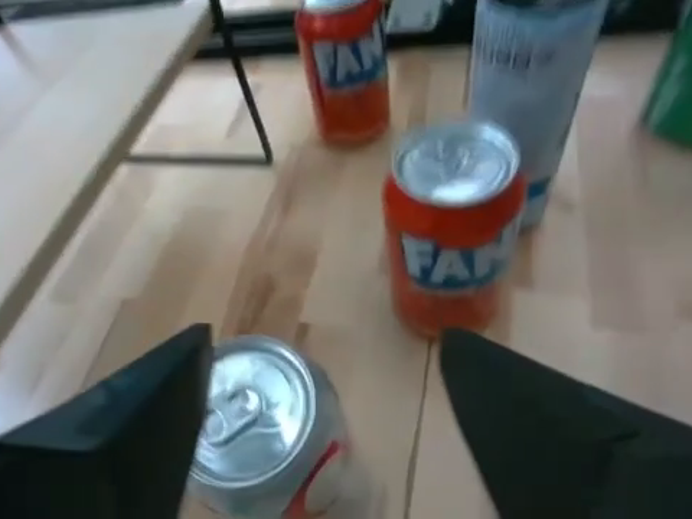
Q1. Tell me the end-effector-frame translation to the silver-topped can located at (x=251, y=424).
A1. Left: 2.2 cm; down: 5.0 cm; forward: 3.4 cm.

